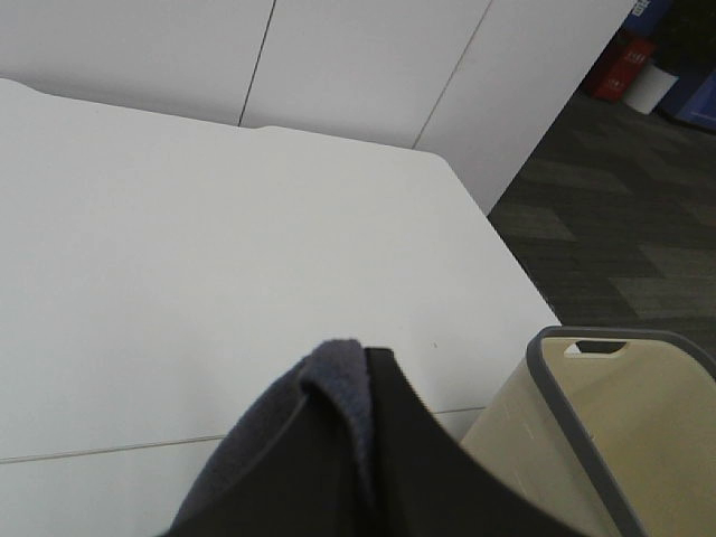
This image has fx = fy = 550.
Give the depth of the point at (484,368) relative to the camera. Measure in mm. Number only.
754
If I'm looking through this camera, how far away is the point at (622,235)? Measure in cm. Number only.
295.3
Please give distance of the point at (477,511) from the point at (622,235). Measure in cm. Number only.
321.3
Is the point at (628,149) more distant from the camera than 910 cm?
No.
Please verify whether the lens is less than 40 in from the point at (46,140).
Yes.
